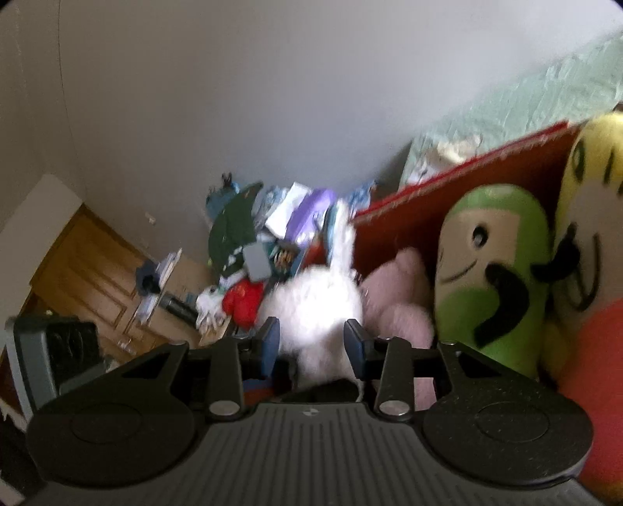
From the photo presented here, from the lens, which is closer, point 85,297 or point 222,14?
point 222,14

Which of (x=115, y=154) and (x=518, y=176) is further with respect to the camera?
(x=115, y=154)

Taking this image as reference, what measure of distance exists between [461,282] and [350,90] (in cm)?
53.9

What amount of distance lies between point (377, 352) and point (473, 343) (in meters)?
0.055

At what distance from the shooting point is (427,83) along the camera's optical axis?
456 millimetres

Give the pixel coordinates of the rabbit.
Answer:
(319,304)

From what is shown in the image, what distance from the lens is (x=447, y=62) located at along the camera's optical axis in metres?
0.402

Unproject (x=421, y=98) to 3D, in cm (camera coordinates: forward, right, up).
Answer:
(48.8, 21.4, 30.5)

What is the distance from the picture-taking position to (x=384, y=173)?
0.682m

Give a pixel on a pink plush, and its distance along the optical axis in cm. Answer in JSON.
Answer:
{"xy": [397, 296], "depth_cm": 18.1}

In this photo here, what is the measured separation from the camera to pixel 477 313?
11.5 cm

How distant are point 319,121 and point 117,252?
2.252 metres

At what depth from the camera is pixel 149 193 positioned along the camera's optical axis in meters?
1.252

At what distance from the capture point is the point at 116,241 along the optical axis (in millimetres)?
2089

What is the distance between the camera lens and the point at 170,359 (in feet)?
0.238

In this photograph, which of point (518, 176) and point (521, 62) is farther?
point (521, 62)

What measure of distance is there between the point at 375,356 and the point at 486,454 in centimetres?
5.5

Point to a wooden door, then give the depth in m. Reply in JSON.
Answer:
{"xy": [90, 273], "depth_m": 1.912}

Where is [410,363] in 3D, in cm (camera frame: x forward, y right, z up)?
(7.5, 2.7, -3.2)

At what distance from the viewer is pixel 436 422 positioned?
0.162ft
